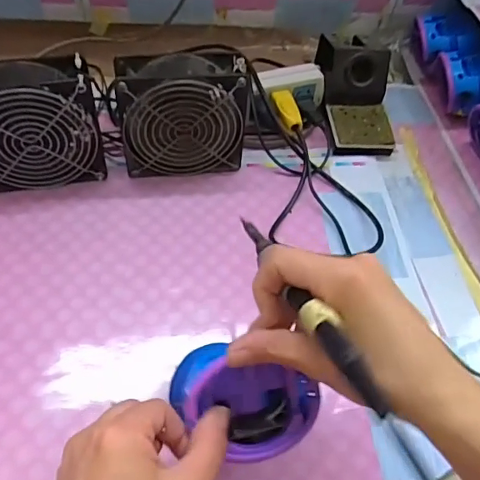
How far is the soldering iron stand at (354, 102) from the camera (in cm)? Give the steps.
Edge pixels: (351, 45), (356, 154)
Actual size ~ 12.8 cm
Size in the image = sqrt((356 - 351)**2 + (154 - 45)**2) = 109 px
Focal length ~ 480 px
Distance = focal length * actual size / size in the image = 480 * 12.8 / 109 = 56.4 cm
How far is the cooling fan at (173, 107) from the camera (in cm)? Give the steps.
Edge pixels: (115, 114), (245, 114)
Actual size ~ 12.9 cm
Size in the image = 245 - 115 = 130 px
Distance = focal length * actual size / size in the image = 480 * 12.9 / 130 = 47.6 cm
